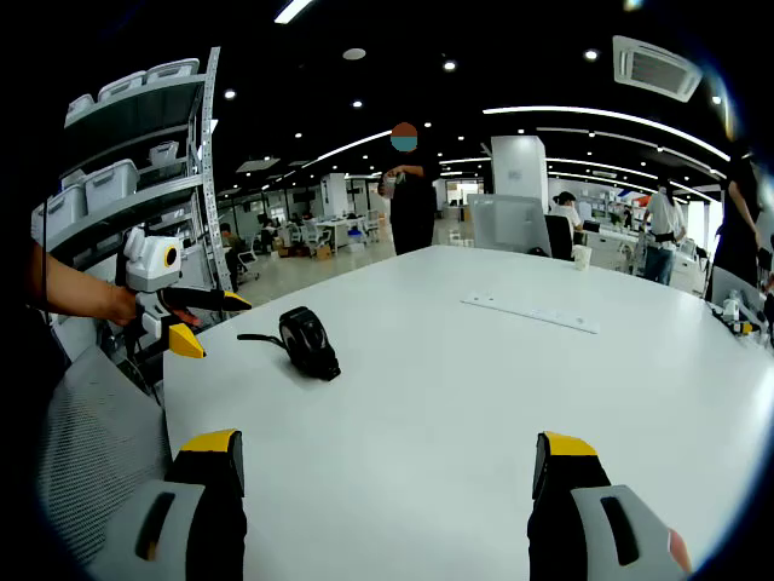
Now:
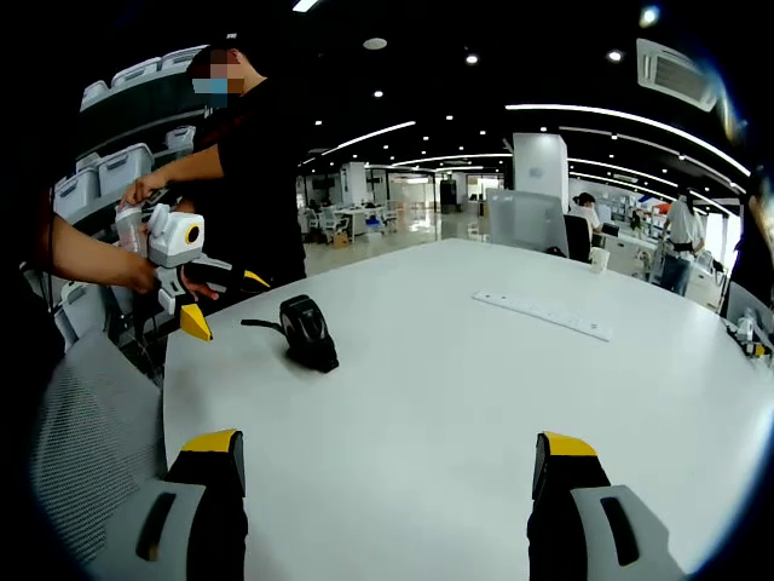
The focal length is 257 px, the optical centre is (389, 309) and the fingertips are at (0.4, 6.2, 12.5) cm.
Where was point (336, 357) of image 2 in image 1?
[337, 365]
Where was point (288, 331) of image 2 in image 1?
[289, 342]
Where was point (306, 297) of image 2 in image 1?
[305, 308]
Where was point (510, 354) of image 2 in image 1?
[503, 351]
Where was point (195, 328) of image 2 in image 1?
[186, 347]
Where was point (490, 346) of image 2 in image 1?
[483, 346]
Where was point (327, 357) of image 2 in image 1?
[328, 366]
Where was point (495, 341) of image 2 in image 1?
[487, 341]
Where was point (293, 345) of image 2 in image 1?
[293, 356]
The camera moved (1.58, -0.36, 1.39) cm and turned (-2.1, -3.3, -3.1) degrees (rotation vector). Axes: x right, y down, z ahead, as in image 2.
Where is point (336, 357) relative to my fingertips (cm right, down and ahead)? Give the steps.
Match in image 1: (337, 365)
Lens distortion: small
Without the rotation = (337, 365) rotated by (2.1, 3.3, 3.1) degrees = (350, 352)
Shift in x = 350 - 336 = 14 px
Pixels from centre = 350 - 389 = -39 px
Depth = (focal length * move right - pixels from centre * move ahead) / shift = (257 * 1.58 - (-39) * 1.39) / 14 = (406.06 - (-54.21)) / 14 = 460.27 / 14 = 32.9 cm
Right of the camera ≈ -7.0 cm
Down from the camera ≈ 6.3 cm
From the fingertips = (right, down, depth) - fingertips = (-7.0, 6.3, 32.9) - (0.4, 6.2, 12.5) = (-7.4, 0.1, 20.4) cm
Between the fingers? no
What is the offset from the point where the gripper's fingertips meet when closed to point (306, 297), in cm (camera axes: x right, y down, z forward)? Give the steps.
Match in image 1: (305, 308)
Lens distortion: small
Without the rotation = (305, 308) rotated by (2.1, 3.3, 3.1) degrees = (321, 295)
Shift in x = 321 - 306 = 15 px
Pixels from centre = 321 - 389 = -68 px
Depth = (focal length * move right - pixels from centre * move ahead) / shift = (257 * 1.58 - (-68) * 1.39) / 15 = (406.06 - (-94.52)) / 15 = 500.58 / 15 = 33.4 cm
Right of the camera ≈ -11.2 cm
Down from the camera ≈ -1.7 cm
From the fingertips = (right, down, depth) - fingertips = (-11.2, -1.7, 33.4) - (0.4, 6.2, 12.5) = (-11.6, -7.9, 20.9) cm
Between the fingers? no
